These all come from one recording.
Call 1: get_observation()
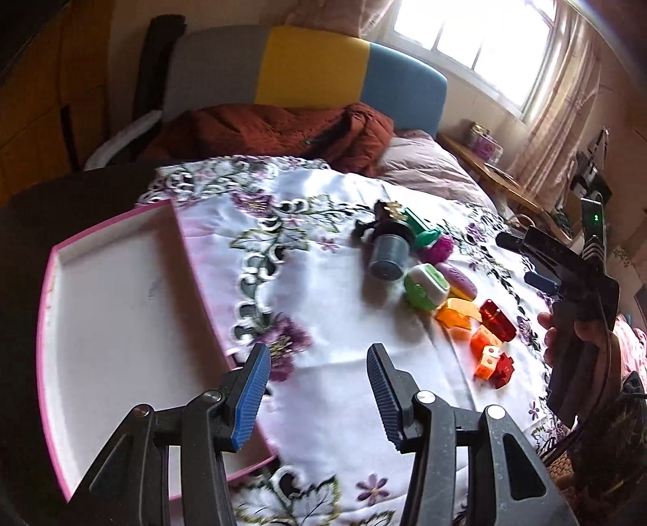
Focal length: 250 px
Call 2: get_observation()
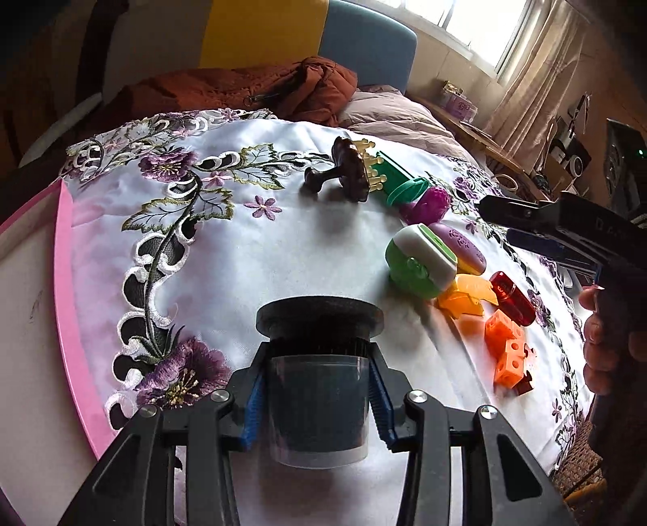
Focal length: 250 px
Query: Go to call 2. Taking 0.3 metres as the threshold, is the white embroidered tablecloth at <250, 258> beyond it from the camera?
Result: No.
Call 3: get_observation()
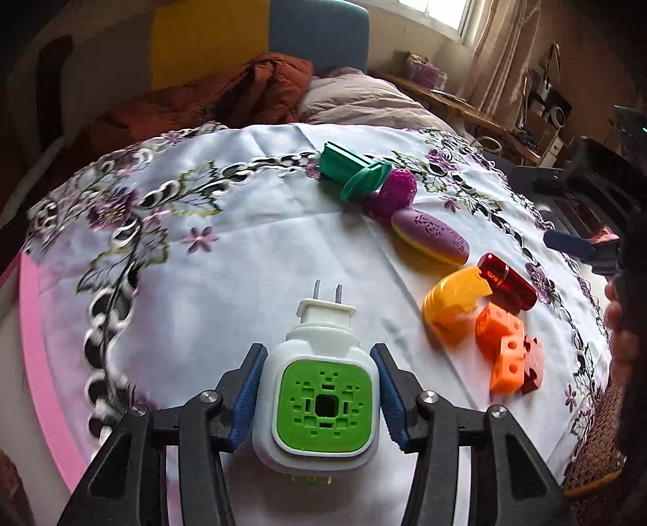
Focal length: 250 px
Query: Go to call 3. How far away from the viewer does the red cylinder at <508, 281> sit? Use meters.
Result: Approx. 0.176 metres.
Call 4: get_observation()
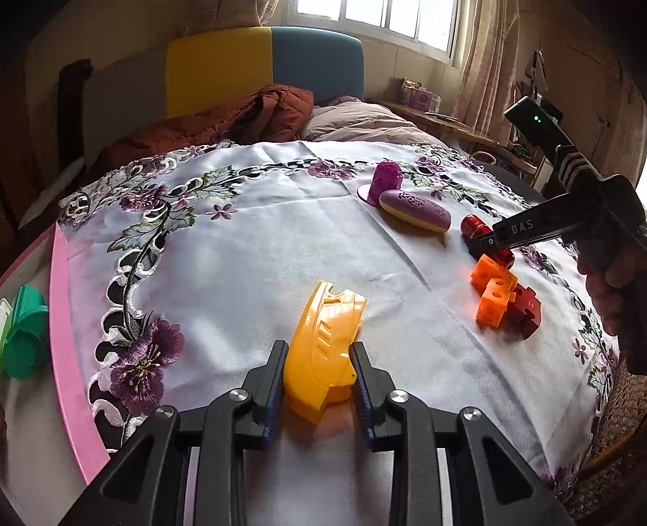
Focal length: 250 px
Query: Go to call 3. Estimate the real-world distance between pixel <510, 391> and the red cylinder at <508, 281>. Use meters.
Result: Approx. 0.100 metres.
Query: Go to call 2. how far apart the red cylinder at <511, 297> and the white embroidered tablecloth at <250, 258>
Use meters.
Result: Approx. 0.251 metres.
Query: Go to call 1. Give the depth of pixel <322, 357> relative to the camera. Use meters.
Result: Approx. 0.211 metres.
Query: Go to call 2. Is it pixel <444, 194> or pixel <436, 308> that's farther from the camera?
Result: Pixel <444, 194>.
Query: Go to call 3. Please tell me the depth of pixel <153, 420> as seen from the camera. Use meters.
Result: Approx. 0.061 metres.
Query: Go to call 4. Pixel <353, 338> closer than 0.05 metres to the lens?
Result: No.
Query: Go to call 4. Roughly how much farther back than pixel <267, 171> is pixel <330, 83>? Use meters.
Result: Approx. 0.445 metres.
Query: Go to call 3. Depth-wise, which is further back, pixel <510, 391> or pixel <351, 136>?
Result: Pixel <351, 136>.
